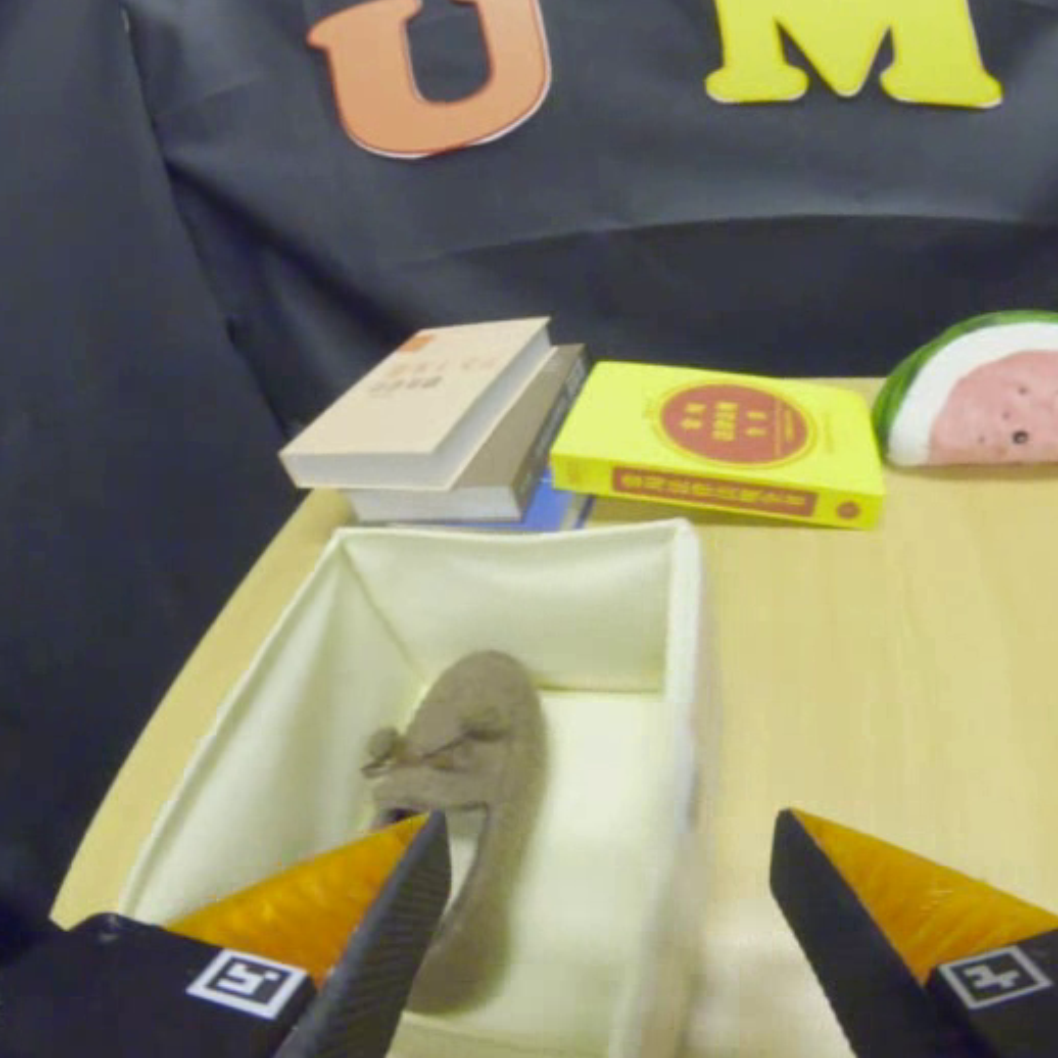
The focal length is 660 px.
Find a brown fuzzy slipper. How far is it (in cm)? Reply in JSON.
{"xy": [458, 764], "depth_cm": 28.6}
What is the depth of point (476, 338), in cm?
65.0
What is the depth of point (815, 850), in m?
0.12
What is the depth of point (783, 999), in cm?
22.4
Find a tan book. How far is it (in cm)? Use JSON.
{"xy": [405, 427], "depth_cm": 50.3}
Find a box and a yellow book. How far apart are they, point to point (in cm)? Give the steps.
Box: at (421, 597), depth ≈ 33.8 cm
Yellow book: at (695, 438), depth ≈ 52.1 cm
Offset in the image plane ≈ 20.7 cm
Depth offset = 52.1 - 33.8 = 18.3 cm
Total distance = √(offset in the image plane² + depth offset²) = √(20.7² + 18.3²) = 27.6 cm
